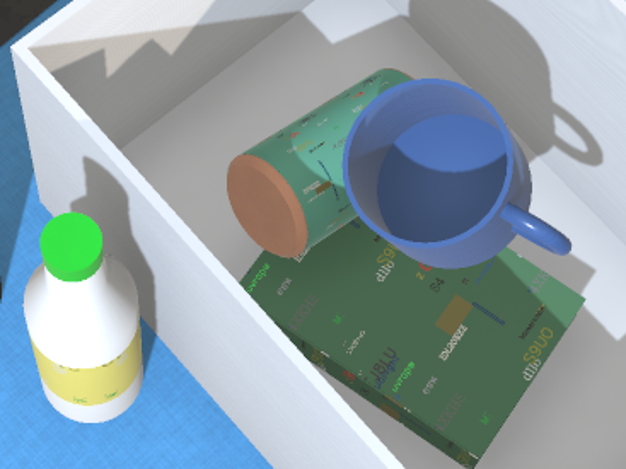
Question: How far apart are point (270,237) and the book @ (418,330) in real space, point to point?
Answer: 11 centimeters

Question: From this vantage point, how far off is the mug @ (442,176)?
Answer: 109 centimeters

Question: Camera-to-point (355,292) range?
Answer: 114 centimeters

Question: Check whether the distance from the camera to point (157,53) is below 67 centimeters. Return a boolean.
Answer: false

